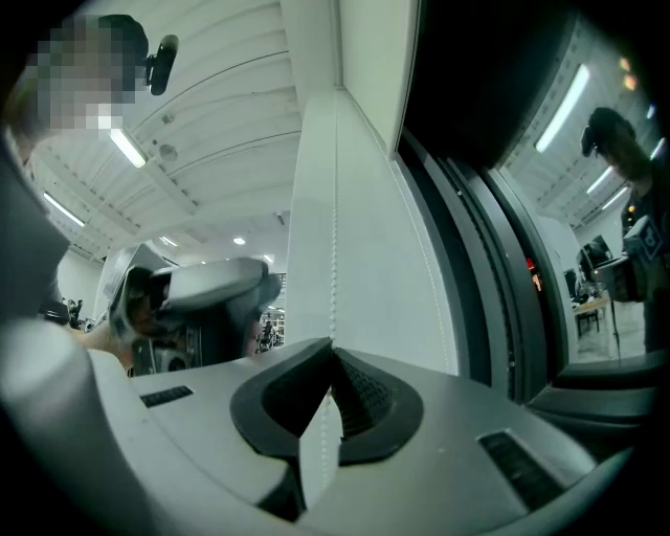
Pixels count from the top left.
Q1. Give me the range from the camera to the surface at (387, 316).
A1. In camera coordinates, the surface at (387, 316) has a depth of 8.1 in.

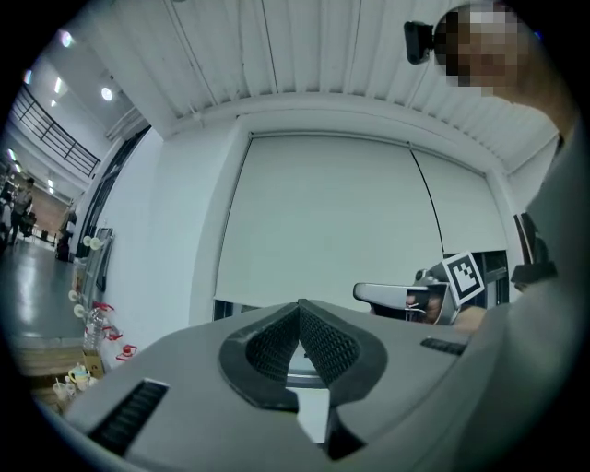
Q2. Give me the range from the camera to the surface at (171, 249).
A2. In camera coordinates, the surface at (171, 249) has a depth of 27.7 in.

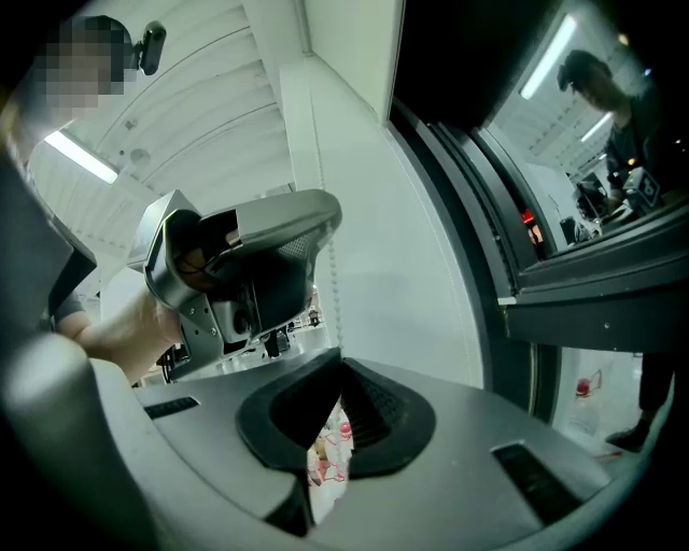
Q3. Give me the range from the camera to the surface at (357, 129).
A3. In camera coordinates, the surface at (357, 129) has a depth of 12.4 in.

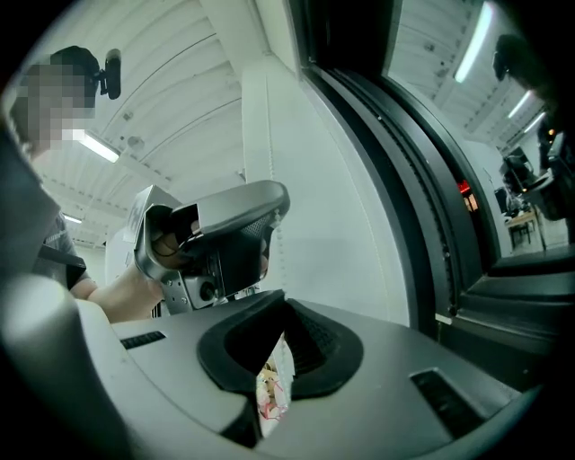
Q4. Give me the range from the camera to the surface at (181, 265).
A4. In camera coordinates, the surface at (181, 265) has a depth of 4.2 in.

